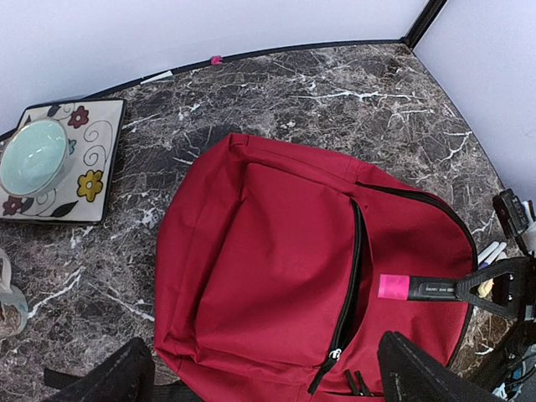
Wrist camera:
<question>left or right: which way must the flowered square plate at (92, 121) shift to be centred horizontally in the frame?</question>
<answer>right</answer>
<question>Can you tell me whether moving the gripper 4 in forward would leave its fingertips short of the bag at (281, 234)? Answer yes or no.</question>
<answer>yes</answer>
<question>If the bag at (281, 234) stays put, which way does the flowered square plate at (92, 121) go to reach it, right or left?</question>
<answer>right</answer>
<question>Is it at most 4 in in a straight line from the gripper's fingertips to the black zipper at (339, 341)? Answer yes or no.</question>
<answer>no</answer>
